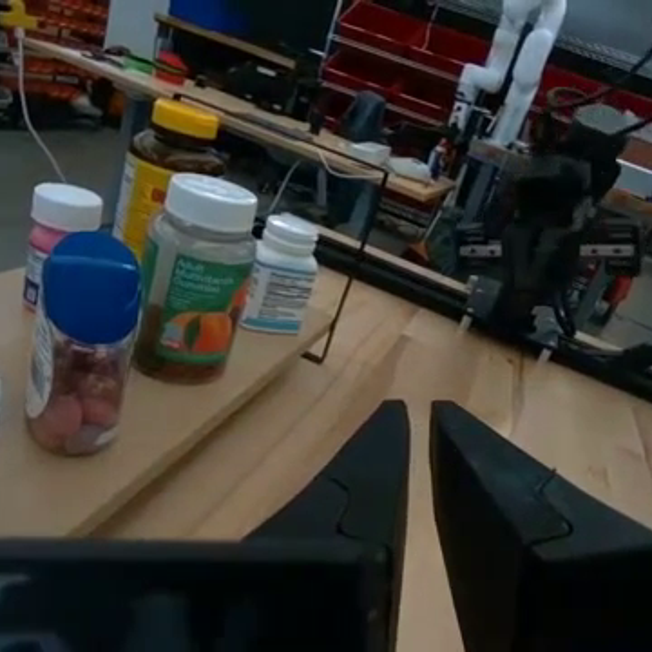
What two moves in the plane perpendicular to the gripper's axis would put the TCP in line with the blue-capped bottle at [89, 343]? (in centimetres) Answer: left: 13.0 centimetres; down: 3.3 centimetres
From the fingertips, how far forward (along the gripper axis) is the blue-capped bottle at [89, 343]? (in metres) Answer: 0.133 metres
